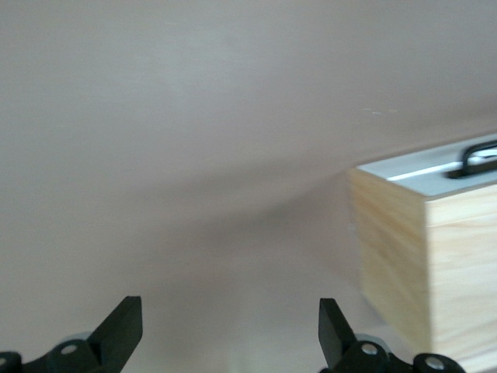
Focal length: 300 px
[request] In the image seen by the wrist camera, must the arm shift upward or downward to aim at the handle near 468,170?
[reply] Up.
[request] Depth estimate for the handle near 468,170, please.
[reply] 39.0cm.
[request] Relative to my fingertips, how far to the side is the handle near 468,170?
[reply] Right: 29.4cm.
